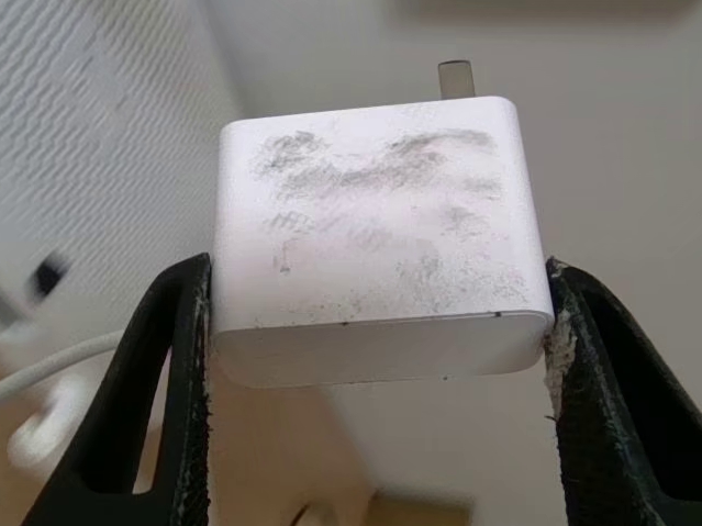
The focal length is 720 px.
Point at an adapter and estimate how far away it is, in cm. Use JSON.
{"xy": [377, 238], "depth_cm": 12.4}
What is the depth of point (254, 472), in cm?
43.5
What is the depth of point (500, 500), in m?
0.691
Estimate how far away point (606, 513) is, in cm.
9.5
